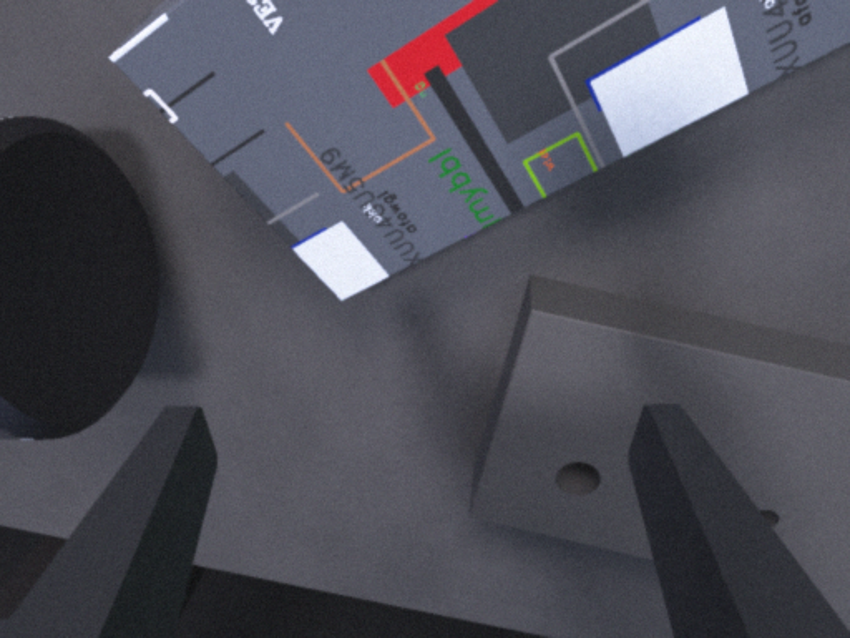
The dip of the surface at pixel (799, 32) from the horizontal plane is 17 deg.
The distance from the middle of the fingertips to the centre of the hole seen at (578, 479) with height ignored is 92 millimeters.
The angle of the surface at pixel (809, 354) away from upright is 0 deg.
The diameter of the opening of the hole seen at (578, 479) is 14 millimeters.
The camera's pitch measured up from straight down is 29 deg.
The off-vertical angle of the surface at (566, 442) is 90 deg.
